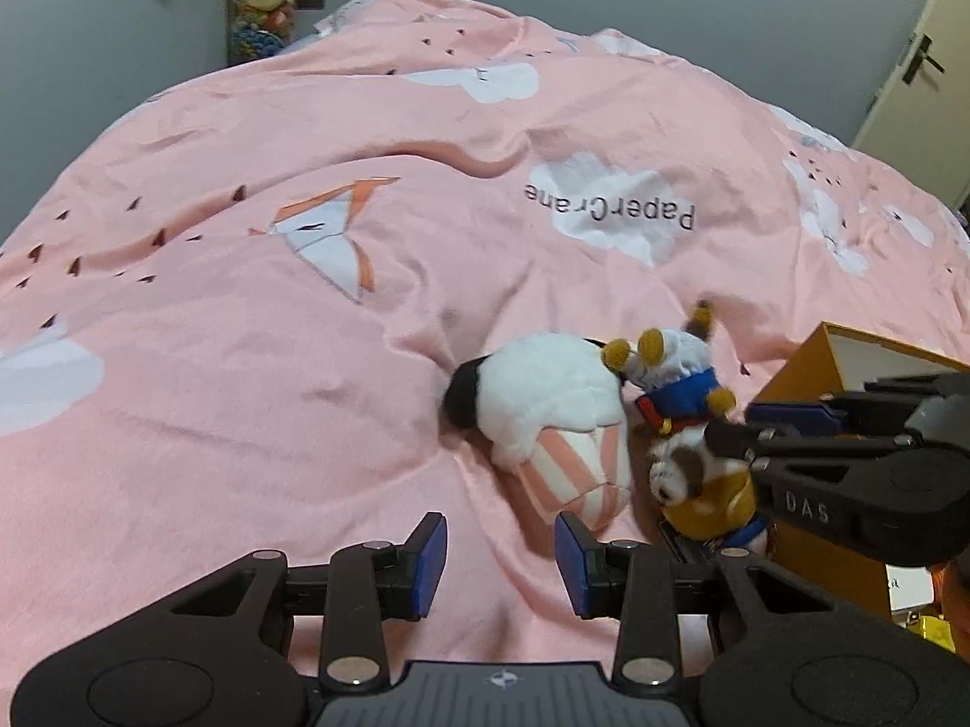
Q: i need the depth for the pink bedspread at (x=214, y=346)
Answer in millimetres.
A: 196 millimetres
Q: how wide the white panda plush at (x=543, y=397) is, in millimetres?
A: 96 millimetres
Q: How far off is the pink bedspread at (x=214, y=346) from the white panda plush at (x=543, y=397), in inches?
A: 5.9 inches
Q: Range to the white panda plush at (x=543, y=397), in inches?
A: 8.9 inches
